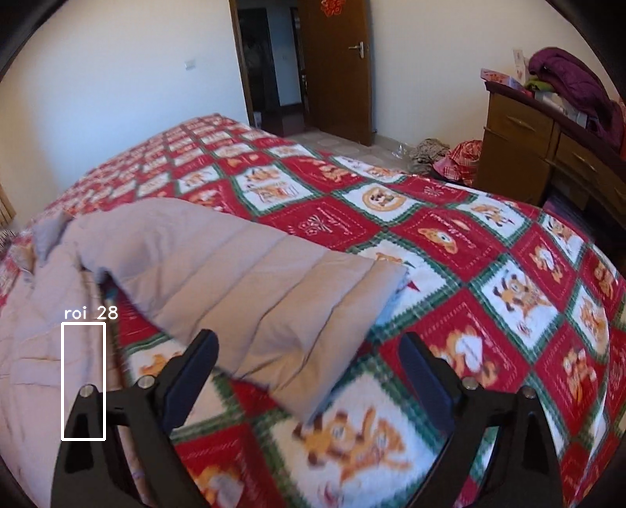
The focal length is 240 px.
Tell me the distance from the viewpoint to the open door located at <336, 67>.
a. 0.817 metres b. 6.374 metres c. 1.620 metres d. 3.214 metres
c. 1.620 metres
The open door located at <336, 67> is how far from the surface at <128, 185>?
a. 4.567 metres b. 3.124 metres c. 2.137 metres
c. 2.137 metres
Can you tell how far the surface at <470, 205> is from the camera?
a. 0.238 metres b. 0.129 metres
a. 0.238 metres
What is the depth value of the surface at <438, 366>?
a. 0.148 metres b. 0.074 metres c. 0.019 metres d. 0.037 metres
b. 0.074 metres
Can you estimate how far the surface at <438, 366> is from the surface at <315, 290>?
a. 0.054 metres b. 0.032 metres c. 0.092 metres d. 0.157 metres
c. 0.092 metres
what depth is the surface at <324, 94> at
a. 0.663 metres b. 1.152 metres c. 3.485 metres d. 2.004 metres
d. 2.004 metres
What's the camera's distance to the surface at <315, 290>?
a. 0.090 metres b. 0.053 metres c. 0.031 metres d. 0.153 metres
d. 0.153 metres
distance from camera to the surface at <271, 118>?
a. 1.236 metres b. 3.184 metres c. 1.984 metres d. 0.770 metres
b. 3.184 metres
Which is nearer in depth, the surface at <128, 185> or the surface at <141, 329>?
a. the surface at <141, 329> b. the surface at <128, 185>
a. the surface at <141, 329>
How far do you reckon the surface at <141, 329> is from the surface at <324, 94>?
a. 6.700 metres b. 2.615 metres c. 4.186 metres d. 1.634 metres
b. 2.615 metres
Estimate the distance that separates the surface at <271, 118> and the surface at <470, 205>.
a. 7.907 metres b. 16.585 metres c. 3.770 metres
c. 3.770 metres
